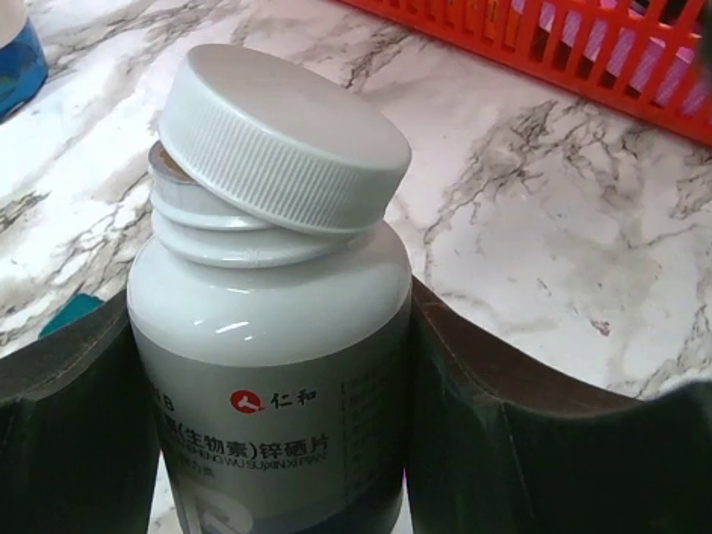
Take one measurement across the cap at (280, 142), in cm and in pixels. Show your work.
Actual span ≈ 3.6 cm
Edge pixels: (173, 88), (390, 197)
Span in pixels = √((390 − 173)² + (197 − 88)²) = 243 px
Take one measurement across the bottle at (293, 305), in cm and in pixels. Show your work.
Actual span ≈ 4.6 cm
Edge pixels: (129, 305), (408, 305)
Span in pixels = 408 − 129 = 279 px
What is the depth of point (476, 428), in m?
0.071
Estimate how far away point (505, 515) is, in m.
0.063
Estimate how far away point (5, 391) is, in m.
0.076
